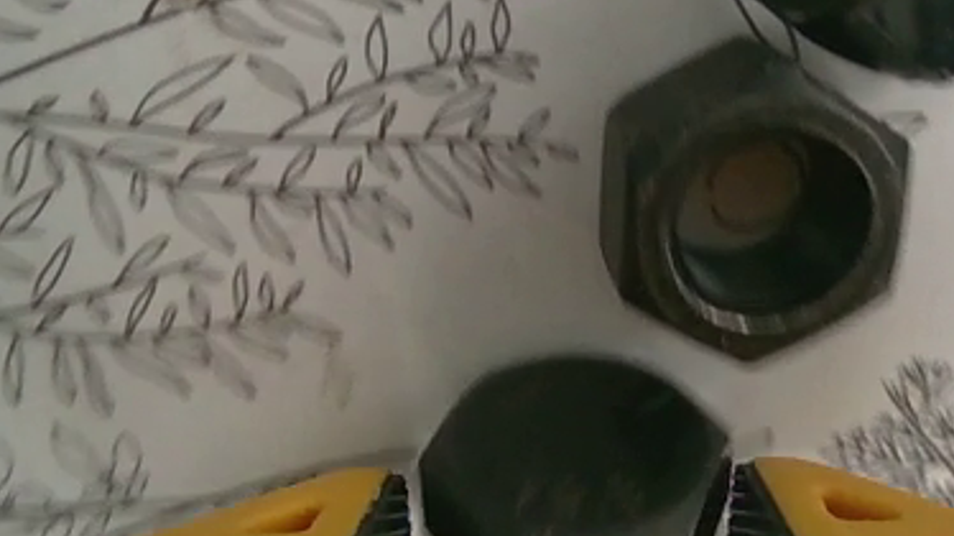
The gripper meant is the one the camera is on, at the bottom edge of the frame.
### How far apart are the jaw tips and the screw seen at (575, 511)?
1.2 cm

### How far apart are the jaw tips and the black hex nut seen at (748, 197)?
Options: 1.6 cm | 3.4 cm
3.4 cm

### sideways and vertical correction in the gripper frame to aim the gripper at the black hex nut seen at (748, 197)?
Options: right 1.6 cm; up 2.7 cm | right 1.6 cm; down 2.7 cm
right 1.6 cm; up 2.7 cm

